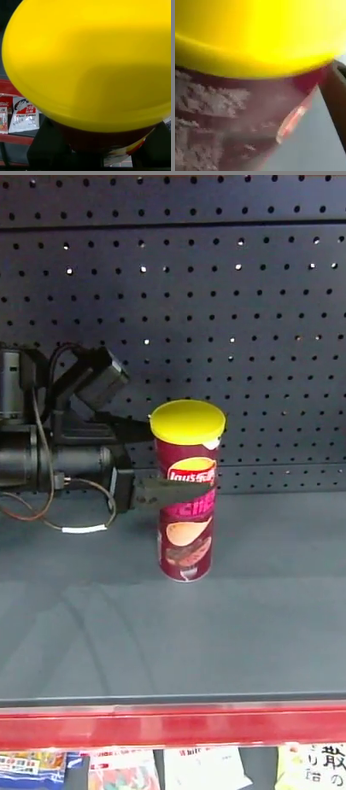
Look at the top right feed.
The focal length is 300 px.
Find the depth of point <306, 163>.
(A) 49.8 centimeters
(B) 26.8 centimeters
(B)
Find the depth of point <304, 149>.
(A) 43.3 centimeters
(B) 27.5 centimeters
(B)
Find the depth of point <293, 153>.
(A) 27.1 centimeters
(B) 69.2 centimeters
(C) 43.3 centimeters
(A)
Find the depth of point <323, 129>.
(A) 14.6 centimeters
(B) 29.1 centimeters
(B)
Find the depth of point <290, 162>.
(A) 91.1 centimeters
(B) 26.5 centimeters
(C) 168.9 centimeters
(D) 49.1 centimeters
(B)
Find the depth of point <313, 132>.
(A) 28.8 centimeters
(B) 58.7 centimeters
(A)
